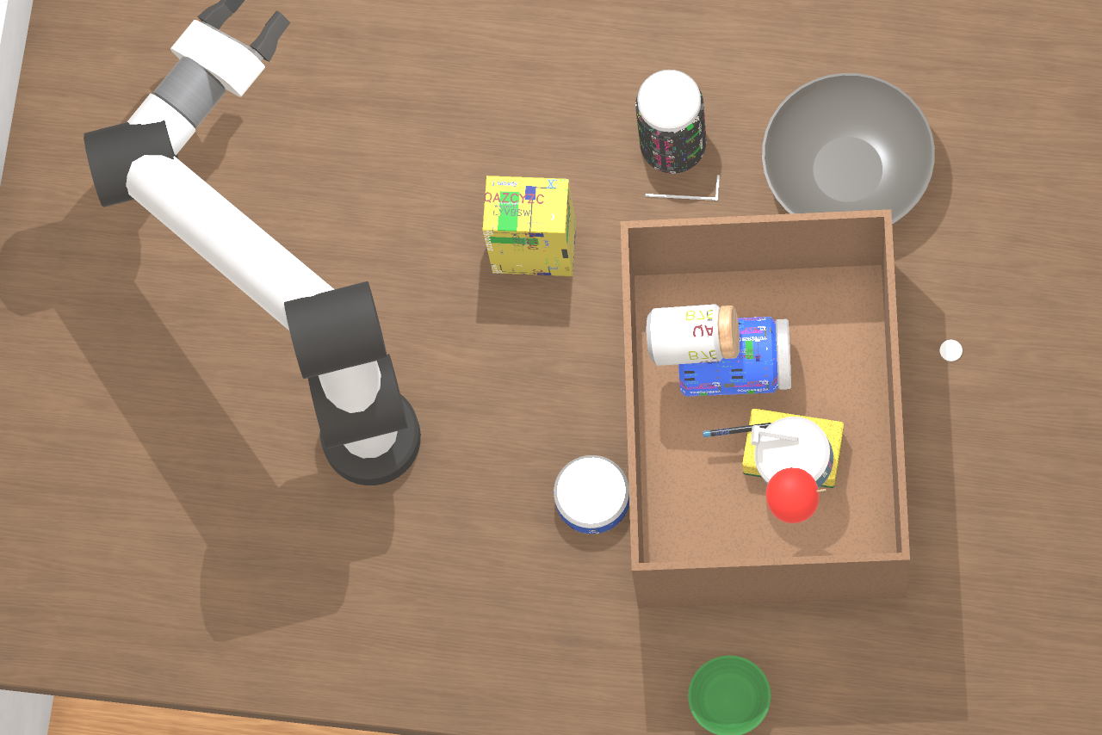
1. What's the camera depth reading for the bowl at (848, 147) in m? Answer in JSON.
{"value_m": 4.61}
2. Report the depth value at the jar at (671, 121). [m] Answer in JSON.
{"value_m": 4.48}
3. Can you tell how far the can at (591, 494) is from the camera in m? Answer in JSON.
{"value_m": 4.47}
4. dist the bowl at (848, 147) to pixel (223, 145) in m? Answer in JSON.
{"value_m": 0.73}
